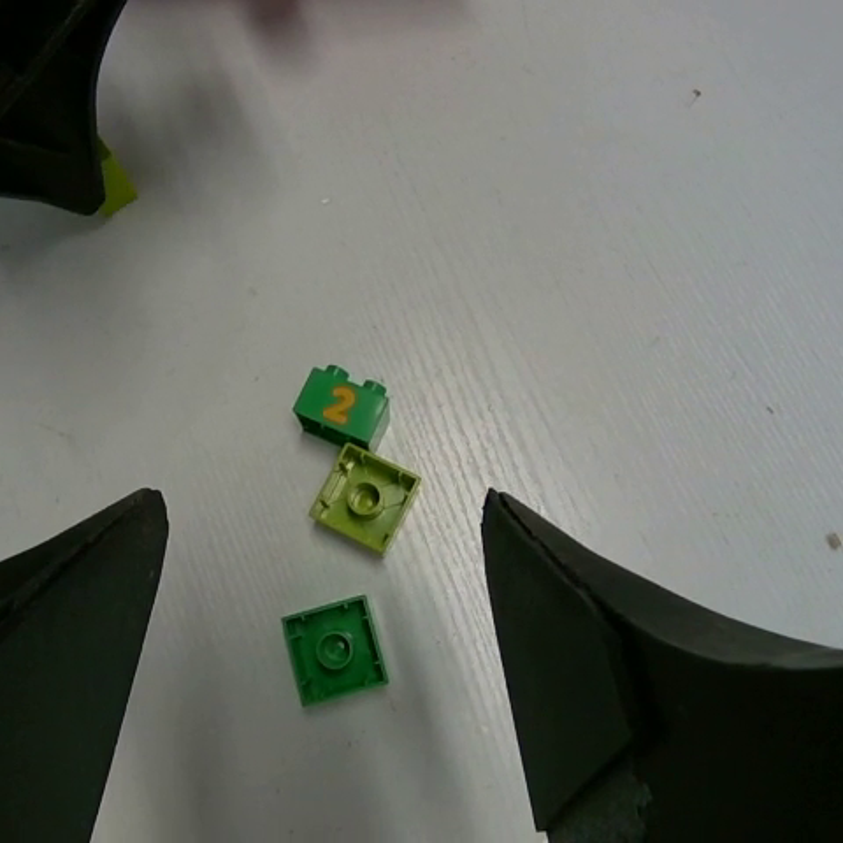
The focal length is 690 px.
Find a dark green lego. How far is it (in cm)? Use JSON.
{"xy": [334, 645], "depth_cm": 24.8}
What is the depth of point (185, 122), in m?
0.330
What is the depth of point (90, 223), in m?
0.319
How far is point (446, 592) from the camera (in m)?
0.267
